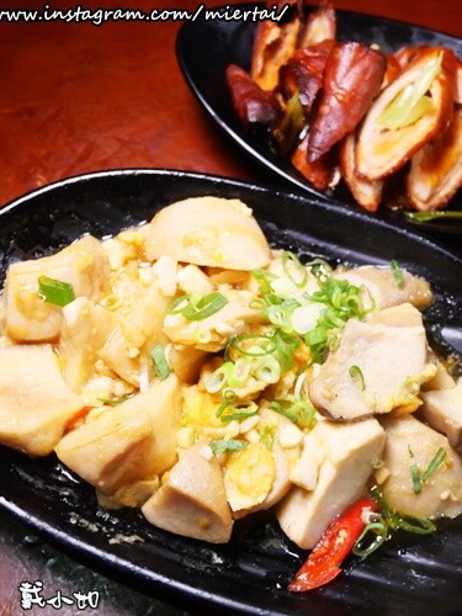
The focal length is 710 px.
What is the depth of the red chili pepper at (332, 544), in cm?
23.8
